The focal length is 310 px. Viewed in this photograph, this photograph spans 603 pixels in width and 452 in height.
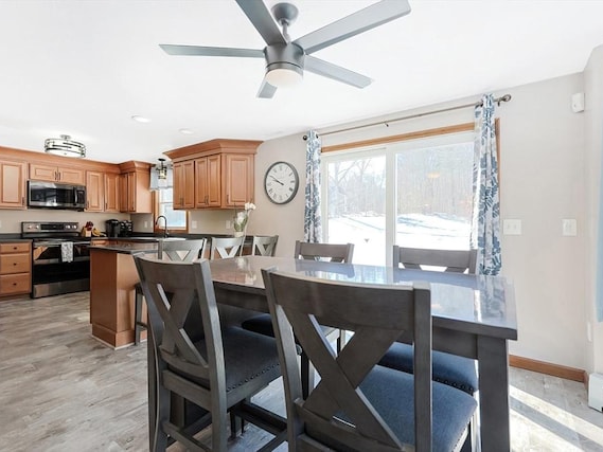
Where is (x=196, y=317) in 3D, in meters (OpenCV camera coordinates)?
(-0.54, 0.47, 1.59)

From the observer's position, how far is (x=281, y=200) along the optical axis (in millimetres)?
4038

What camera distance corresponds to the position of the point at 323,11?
5.43 ft

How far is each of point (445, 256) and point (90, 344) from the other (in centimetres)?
322

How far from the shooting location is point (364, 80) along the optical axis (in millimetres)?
1853

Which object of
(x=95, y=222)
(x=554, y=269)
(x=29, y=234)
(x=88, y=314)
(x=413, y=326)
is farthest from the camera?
(x=95, y=222)

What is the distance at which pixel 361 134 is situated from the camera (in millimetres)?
3404

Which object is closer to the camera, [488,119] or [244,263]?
[244,263]

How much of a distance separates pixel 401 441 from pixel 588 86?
9.04 feet

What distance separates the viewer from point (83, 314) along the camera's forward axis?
393 cm

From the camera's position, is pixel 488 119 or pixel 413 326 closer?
pixel 413 326

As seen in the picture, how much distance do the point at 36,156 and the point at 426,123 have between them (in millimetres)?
5812

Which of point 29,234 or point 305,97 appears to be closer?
point 305,97

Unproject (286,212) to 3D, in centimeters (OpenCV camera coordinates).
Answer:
(-19, -18, 401)

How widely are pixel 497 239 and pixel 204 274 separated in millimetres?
2396

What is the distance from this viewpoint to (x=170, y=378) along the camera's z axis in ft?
4.17

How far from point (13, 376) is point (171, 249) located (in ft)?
4.85

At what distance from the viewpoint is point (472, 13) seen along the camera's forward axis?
5.46 feet

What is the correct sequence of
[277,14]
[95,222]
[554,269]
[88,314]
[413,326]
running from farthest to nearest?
[95,222], [88,314], [554,269], [277,14], [413,326]

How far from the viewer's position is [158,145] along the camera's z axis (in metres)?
4.54

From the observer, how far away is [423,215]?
9.86 ft

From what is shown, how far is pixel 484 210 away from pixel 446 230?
42cm

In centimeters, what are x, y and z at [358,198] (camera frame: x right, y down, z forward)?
(64, -31, 346)
